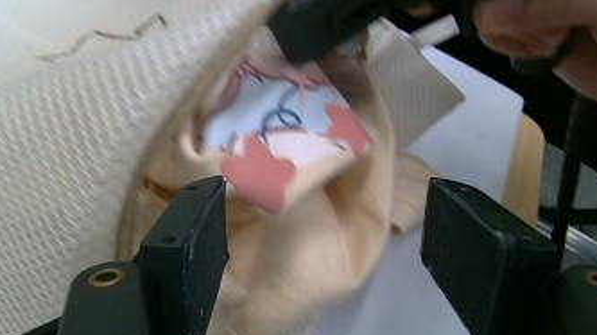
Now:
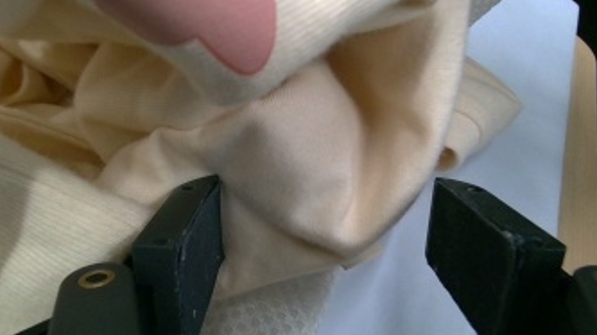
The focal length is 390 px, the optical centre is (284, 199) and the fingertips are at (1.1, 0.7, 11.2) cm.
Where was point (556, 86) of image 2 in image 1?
[496, 164]
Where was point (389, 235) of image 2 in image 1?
[369, 287]
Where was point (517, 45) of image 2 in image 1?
[464, 136]
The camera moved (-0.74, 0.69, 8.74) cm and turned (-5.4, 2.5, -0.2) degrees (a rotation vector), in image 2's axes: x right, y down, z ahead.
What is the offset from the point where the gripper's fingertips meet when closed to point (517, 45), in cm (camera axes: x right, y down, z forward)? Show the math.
Match in image 1: (464, 136)
Lens distortion: small
Corrected for the turn = (464, 136) rotated by (5.4, -2.5, 0.2) degrees = (447, 100)
Disparity in x = 447 - 517 = -70 px
Pixels from centre = 447 - 284 = 163 px
Depth = (focal length * move right - pixels from centre * move ahead) / disparity = (390 * (-0.74) - 163 * 8.74) / (-70) = (-288.6 - 1424.62) / (-70) = -1713.22 / (-70) = 24.5 cm
Right of the camera ~ 14.8 cm
Down from the camera ~ -9.8 cm
Offset = (right, down, depth) - fingertips = (14.8, -9.8, 24.5) - (1.1, 0.7, 11.2) = (13.7, -10.5, 13.3) cm
Between the fingers? no
